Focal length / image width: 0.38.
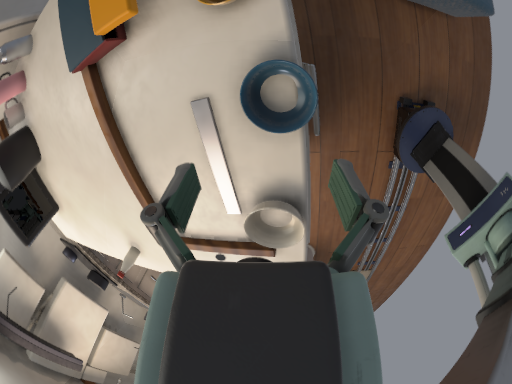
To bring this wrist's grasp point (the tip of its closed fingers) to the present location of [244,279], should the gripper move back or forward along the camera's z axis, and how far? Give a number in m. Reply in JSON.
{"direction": "back", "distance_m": 0.102}

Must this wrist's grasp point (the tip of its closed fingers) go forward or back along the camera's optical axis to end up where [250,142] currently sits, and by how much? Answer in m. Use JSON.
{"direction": "forward", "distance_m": 0.141}

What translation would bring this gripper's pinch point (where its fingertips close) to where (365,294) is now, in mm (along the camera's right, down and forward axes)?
(28, 44, -89)

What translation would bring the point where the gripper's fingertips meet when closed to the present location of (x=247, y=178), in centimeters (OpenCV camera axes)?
(-2.0, -0.9, 18.4)

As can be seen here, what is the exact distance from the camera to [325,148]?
1228 mm

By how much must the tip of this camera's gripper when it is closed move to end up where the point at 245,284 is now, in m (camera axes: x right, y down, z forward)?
(-0.007, 0.030, -0.103)

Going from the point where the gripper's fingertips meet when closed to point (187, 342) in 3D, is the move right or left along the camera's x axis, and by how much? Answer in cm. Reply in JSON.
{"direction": "left", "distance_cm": 1.7}

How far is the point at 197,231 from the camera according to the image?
446mm

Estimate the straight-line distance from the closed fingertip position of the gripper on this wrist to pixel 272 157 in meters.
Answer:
0.156

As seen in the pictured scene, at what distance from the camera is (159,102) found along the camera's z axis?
25.6 centimetres

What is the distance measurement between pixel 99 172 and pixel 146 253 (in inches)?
14.32

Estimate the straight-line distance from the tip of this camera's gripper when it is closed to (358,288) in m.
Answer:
0.101

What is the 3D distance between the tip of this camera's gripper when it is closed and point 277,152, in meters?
0.152

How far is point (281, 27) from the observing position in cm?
16.9

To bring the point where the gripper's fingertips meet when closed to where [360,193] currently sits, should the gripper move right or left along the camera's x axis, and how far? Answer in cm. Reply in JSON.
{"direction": "right", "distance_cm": 5.2}

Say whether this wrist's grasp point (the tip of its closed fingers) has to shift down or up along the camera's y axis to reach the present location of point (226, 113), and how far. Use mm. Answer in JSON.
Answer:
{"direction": "up", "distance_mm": 97}

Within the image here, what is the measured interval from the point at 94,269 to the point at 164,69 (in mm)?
2188

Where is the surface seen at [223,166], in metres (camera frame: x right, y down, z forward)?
(-0.052, -0.041, 0.307)

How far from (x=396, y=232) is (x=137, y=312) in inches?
175.81

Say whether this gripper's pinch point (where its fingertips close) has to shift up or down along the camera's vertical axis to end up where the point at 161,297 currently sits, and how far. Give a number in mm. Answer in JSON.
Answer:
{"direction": "down", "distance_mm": 46}
